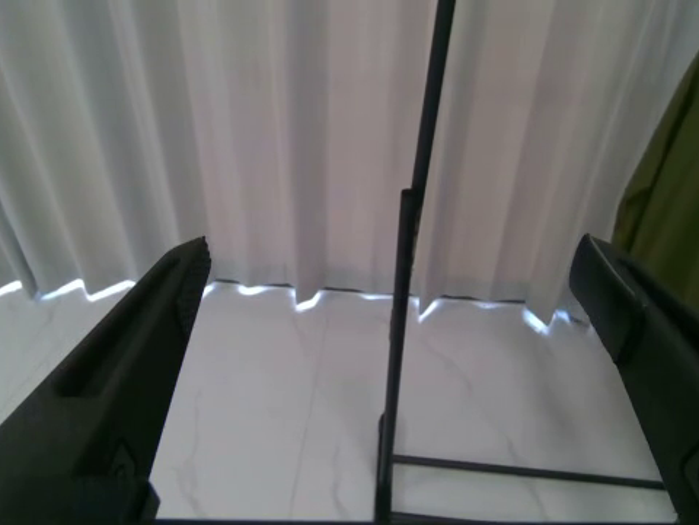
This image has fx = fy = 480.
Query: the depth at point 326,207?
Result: roughly 1.55m
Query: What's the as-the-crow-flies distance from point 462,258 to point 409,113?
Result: roughly 0.54m
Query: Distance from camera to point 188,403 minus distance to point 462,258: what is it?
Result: roughly -0.32m
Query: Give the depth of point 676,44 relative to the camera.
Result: roughly 1.12m
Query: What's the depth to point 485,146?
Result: roughly 1.37m
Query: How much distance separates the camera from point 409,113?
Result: roughly 1.33m
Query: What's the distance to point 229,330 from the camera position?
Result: roughly 1.53m
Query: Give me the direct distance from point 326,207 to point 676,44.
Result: roughly 1.02m
